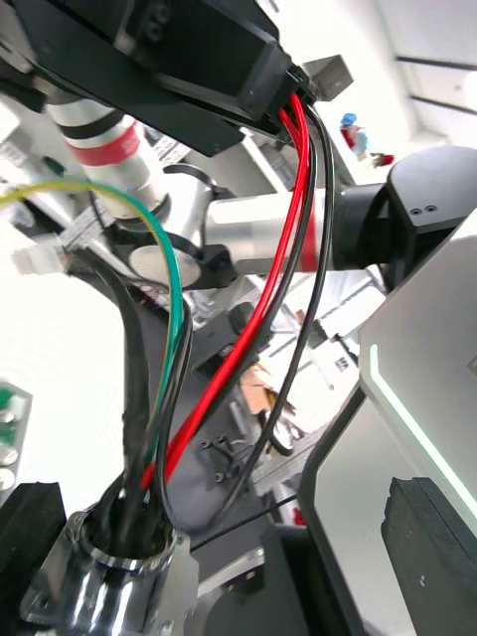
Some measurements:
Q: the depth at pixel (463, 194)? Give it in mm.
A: 343 mm.
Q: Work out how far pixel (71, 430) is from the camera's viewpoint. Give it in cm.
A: 62.6 cm.
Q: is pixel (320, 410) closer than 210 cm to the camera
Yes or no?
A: No.
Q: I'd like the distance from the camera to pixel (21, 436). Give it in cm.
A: 36.5 cm.
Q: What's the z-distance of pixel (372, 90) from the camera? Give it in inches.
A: 124.0 in.
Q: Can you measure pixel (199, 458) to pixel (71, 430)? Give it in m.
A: 1.741 m.
